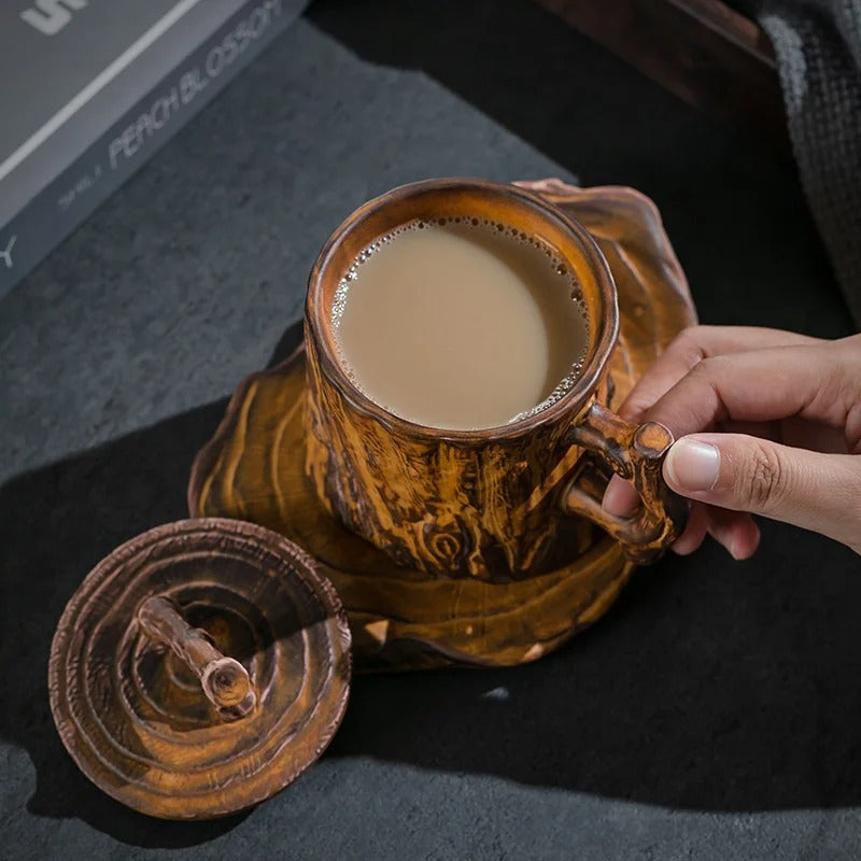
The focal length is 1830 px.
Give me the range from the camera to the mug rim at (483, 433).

about 482 mm

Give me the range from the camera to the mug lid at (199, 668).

about 522 mm

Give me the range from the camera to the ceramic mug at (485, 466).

about 495 mm

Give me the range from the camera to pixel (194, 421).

about 626 mm

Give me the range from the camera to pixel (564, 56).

about 705 mm

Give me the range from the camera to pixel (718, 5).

about 654 mm

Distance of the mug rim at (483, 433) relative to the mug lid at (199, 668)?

about 112 mm

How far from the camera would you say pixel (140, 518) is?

about 608 mm

